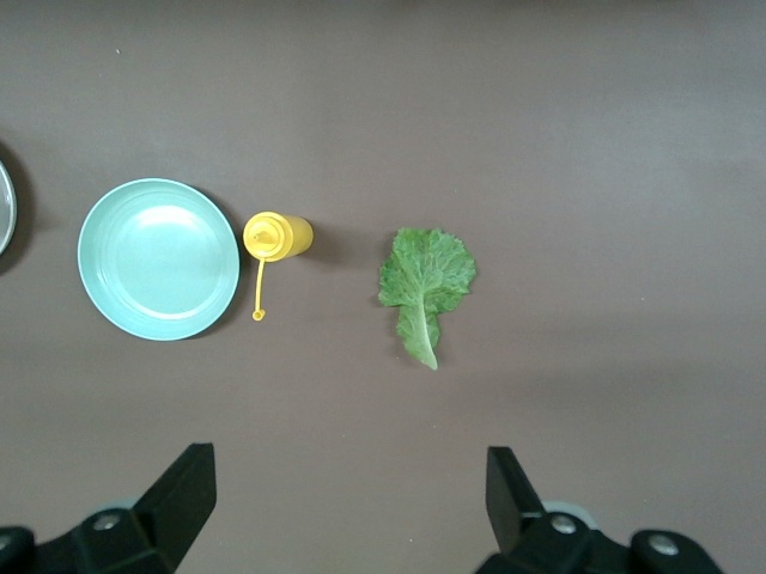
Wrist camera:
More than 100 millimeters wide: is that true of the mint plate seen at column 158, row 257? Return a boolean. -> true
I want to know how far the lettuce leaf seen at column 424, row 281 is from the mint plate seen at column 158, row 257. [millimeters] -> Approximately 333 millimeters.
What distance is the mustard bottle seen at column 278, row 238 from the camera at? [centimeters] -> Approximately 43.1 centimeters.
